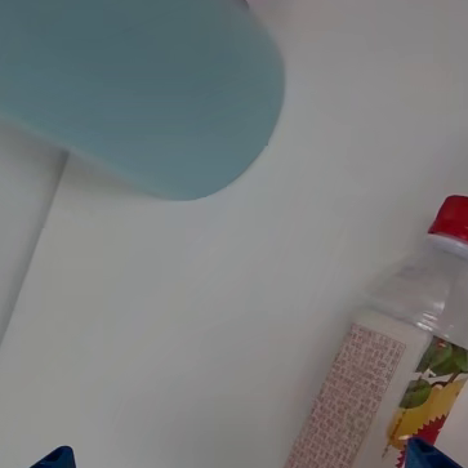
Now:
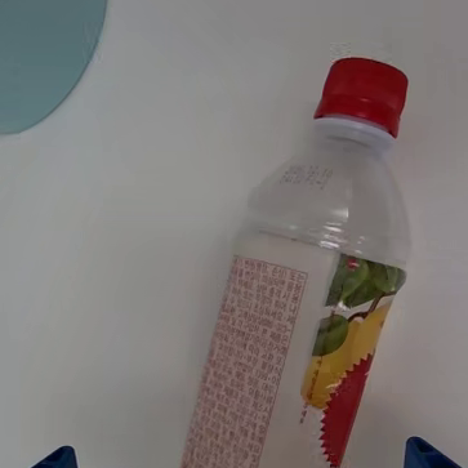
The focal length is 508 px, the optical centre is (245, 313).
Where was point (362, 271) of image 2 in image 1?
[447, 351]
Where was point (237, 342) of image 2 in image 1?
[343, 386]
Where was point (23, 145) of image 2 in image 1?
[191, 210]
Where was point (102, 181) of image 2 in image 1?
[248, 247]
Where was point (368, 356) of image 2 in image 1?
[442, 416]
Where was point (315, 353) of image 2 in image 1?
[401, 406]
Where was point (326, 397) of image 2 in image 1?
[405, 441]
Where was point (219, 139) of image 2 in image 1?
[348, 232]
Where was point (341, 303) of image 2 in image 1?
[427, 371]
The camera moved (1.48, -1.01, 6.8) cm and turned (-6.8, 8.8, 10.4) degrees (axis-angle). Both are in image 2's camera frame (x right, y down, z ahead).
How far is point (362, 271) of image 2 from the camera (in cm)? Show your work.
Same point in image 1: (447, 351)
Lens distortion: small
Without the rotation = (447, 351) rotated by (6.8, -8.8, -10.4) degrees = (360, 262)
Parallax in y = 262 - 271 = -9 px, too small to triangulate
Depth by eye ≈ 17.0 cm
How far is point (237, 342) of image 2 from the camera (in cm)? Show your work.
Same point in image 1: (343, 386)
Lens distortion: small
Without the rotation = (343, 386) rotated by (6.8, -8.8, -10.4) degrees = (269, 313)
Parallax in x = 269 - 237 = 32 px
Pixels from centre = 269 - 245 = 24 px
Depth = (focal length * move right - pixels from centre * move ahead) / parallax = (508 * 1.48 - 24 * 6.8) / 32 = (751.84 - 163.2) / 32 = 588.64 / 32 = 18.4 cm
